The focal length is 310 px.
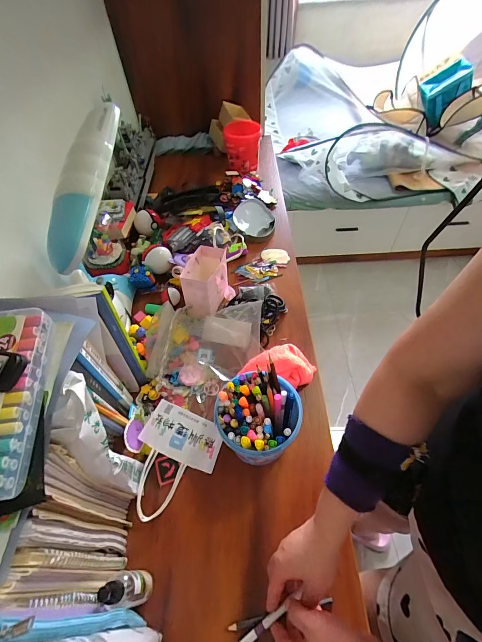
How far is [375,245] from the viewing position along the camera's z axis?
1802mm

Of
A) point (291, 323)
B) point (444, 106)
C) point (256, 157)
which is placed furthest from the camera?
point (444, 106)

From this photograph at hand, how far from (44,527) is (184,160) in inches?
49.24

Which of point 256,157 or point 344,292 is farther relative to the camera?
point 344,292

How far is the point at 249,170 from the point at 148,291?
64.9cm

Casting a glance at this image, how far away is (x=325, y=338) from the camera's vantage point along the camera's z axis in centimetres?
160.9

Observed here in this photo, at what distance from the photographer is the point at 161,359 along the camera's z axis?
636 mm

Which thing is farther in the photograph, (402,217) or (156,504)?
(402,217)

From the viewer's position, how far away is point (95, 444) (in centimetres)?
36.8

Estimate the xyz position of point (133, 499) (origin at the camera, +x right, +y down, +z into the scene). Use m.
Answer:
(-0.178, 0.295, 0.514)

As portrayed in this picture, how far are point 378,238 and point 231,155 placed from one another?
1.009 m

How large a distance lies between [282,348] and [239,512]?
0.297 metres

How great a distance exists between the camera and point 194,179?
1.225 metres

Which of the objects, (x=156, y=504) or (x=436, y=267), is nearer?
(x=156, y=504)

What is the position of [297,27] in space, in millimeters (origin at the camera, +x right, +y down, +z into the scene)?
(310, -1620, 1718)

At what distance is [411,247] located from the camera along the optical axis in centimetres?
179.3

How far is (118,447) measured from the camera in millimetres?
575

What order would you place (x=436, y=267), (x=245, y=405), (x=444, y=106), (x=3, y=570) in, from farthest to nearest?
1. (x=436, y=267)
2. (x=444, y=106)
3. (x=245, y=405)
4. (x=3, y=570)

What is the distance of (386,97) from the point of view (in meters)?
1.593

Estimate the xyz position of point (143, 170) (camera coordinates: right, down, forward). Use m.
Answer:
(-0.344, -0.531, 1.097)

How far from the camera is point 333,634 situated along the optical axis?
331 mm

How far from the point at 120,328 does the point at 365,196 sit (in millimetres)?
1456

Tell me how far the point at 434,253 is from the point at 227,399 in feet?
5.929
